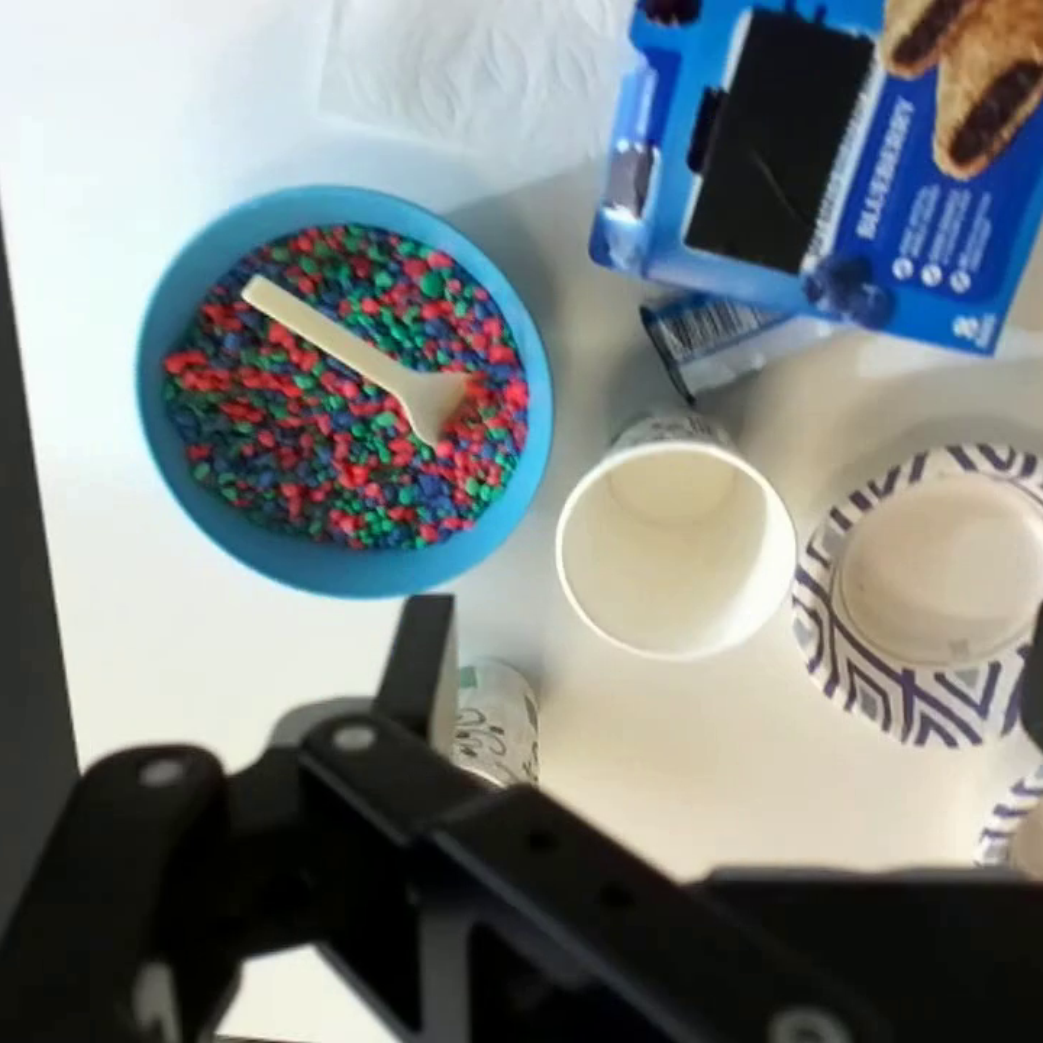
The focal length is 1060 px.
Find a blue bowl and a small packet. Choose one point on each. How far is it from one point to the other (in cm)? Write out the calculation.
Blue bowl: at (341, 572), depth ≈ 47.3 cm
Small packet: at (726, 339), depth ≈ 46.9 cm
Offset in the image plane ≈ 20.0 cm
Depth offset = 47.3 - 46.9 = 0.4 cm
Straight-line distance = sqrt(offset in the image plane^2 + depth offset^2) = sqrt(20.0^2 + 0.4^2) = 20.0 cm
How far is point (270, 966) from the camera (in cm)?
63.7
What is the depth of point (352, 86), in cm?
45.8
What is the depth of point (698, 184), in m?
0.417
